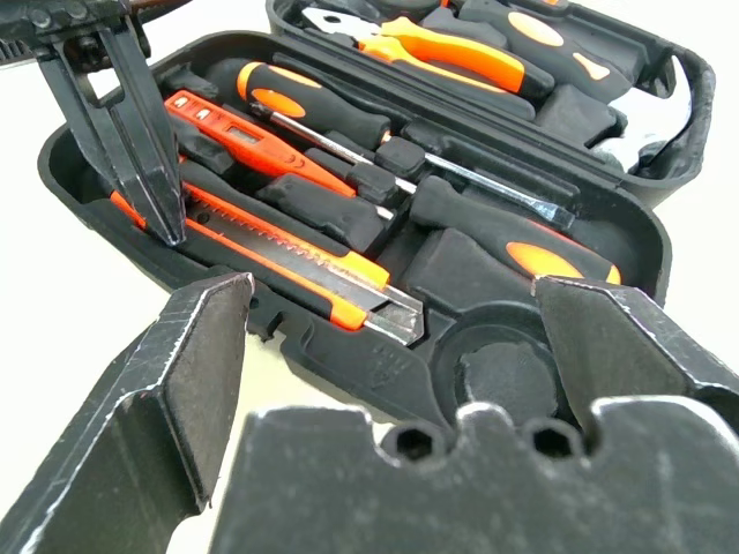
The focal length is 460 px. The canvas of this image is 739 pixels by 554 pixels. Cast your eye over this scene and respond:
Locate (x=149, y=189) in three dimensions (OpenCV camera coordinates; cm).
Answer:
(-7.8, -3.1, 16.5)

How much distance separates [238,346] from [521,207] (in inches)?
6.22

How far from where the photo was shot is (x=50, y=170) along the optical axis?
17.8 centimetres

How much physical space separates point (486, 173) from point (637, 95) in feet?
0.362

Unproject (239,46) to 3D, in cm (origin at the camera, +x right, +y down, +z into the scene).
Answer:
(-6.8, -12.4, 24.5)

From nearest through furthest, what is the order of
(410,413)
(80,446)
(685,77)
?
(80,446)
(410,413)
(685,77)

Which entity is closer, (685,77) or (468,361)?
(468,361)

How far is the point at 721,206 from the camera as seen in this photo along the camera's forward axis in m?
0.208

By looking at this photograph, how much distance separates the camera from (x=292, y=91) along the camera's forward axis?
22.7cm

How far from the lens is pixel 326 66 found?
0.235 metres

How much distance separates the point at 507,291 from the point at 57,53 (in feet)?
0.561

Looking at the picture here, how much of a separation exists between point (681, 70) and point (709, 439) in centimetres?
29.2

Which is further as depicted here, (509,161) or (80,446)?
(509,161)

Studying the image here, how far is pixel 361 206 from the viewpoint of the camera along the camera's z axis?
0.630ft

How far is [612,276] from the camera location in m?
0.180

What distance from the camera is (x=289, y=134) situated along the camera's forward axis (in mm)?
223

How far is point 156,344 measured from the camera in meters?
0.064

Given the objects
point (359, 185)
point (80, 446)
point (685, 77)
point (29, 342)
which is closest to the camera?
point (80, 446)

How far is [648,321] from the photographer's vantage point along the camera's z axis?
6.6cm

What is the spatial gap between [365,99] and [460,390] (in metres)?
0.153

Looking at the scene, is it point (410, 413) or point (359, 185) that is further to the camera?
point (359, 185)

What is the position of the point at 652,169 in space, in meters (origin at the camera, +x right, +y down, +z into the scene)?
(0.146, -0.054, 0.229)

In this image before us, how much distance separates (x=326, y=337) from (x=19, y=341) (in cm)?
11.2
